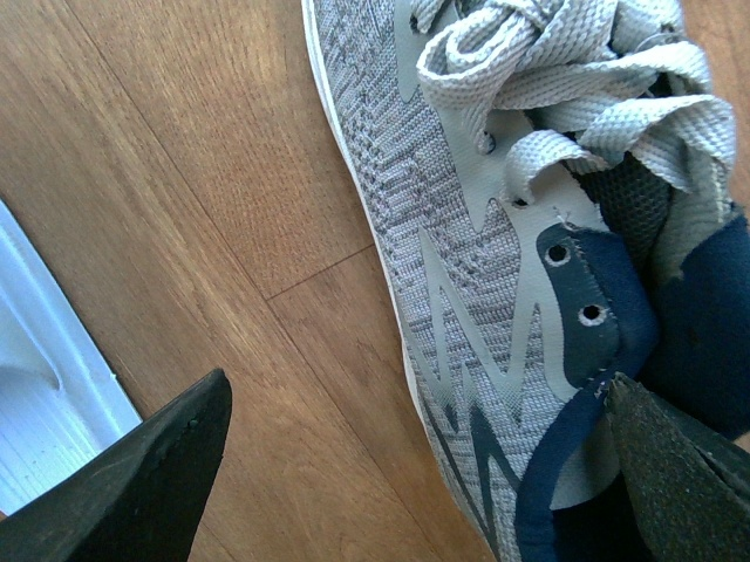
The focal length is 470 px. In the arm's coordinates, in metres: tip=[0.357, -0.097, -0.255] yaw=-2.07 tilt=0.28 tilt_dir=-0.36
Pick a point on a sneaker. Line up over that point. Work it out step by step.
Sneaker: pixel (519, 131)
Where the gripper would land: (409, 343)
Error right in the picture ≈ 0.018 m
Error up in the picture ≈ 0.053 m
Picture right, in the arm's axes = (cos(yaw), sin(yaw)) = (cos(-2.07), sin(-2.07)) = (-0.479, -0.878)
Picture up, in the arm's axes = (-sin(yaw), cos(yaw)) = (0.878, -0.479)
Move = error right × picture right + error up × picture up = 0.018 × (-0.479, -0.878) + 0.053 × (0.878, -0.479) = (0.038, -0.041) m
New position = tip + move = (0.357, -0.097) + (0.038, -0.041) = (0.395, -0.138) m
Length of the move = √(0.038² + (-0.041)²) = 0.056 m
Lined up to begin with (within 0.02 m)? 0.056 ≥ 0.02, so no
